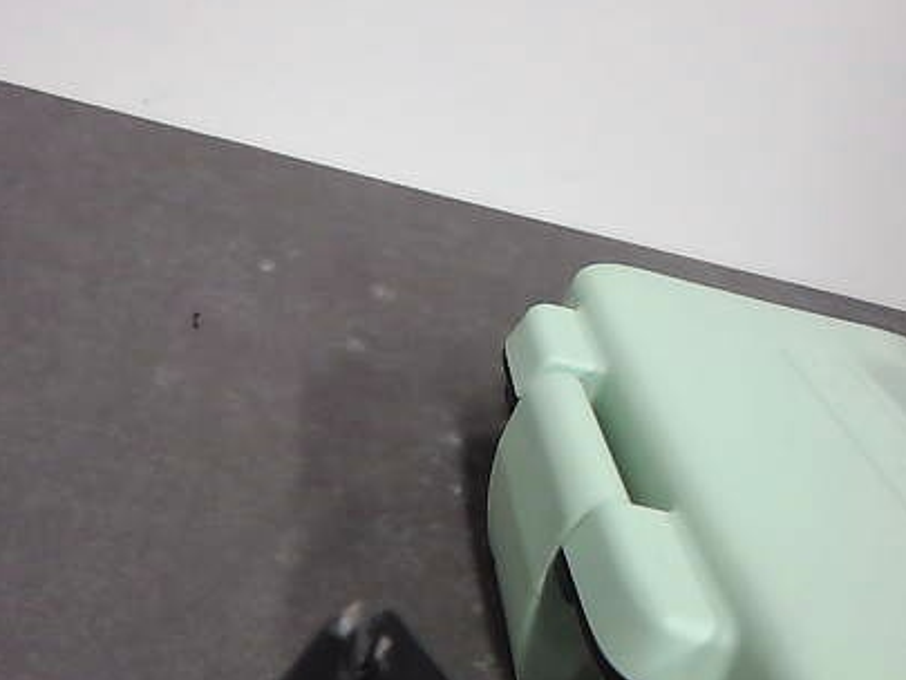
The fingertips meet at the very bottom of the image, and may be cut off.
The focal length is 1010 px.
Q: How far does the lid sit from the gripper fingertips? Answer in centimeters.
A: 17.2 cm
